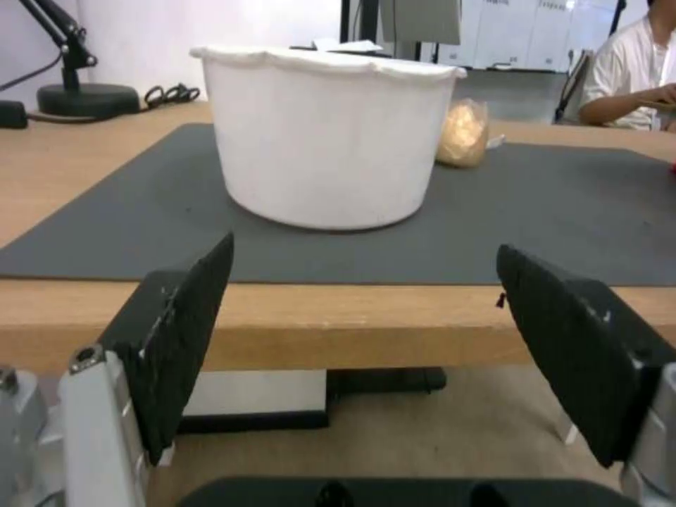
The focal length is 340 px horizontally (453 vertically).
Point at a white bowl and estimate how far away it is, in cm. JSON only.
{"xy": [327, 136], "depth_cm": 24.2}
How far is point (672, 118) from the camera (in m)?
1.403
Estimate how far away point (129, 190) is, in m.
0.319
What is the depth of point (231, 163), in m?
0.281
